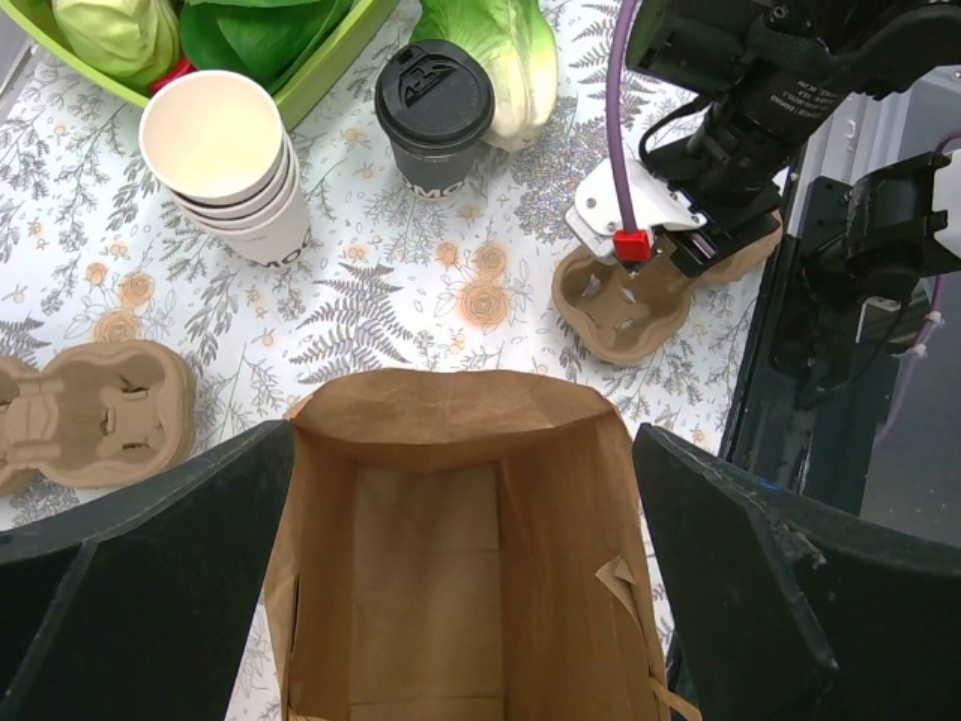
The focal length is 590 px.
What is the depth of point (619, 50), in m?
0.309
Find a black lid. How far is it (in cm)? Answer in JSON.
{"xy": [436, 93], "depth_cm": 42.9}
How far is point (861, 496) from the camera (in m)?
0.507
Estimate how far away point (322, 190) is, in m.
0.534
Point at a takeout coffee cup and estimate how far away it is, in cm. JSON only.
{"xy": [212, 128], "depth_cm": 36.9}
